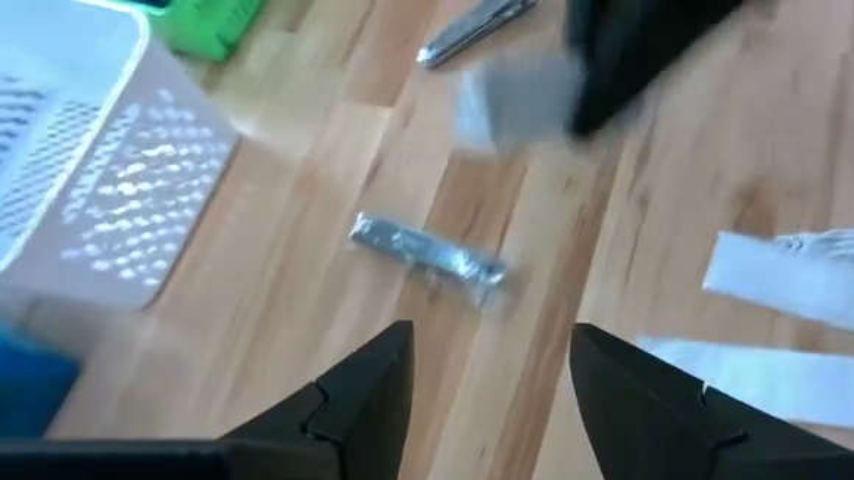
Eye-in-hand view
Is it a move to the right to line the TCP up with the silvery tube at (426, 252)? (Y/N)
N
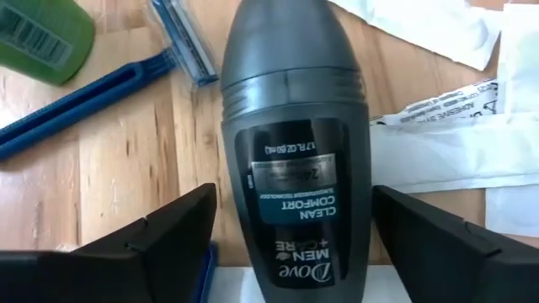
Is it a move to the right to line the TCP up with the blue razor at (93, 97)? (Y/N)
N
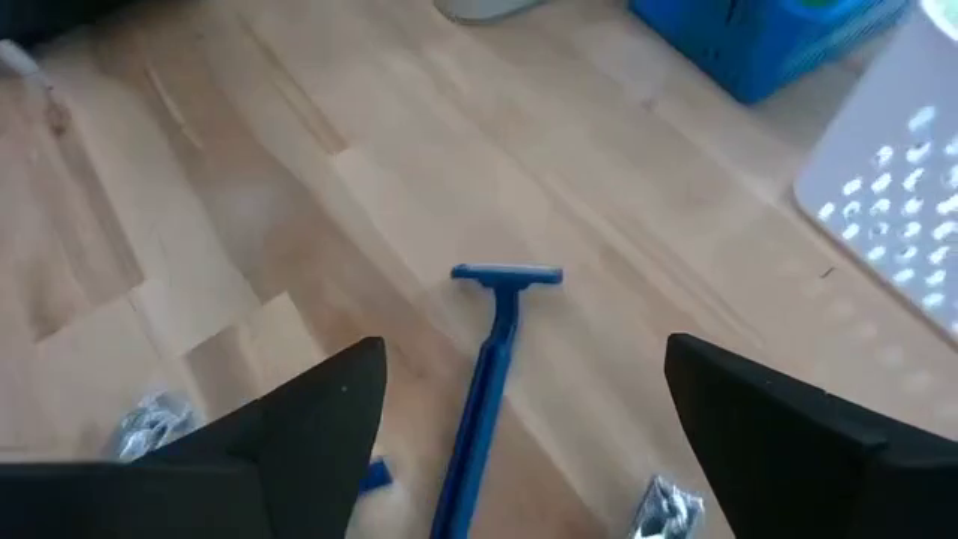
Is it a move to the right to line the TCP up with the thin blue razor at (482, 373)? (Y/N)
N
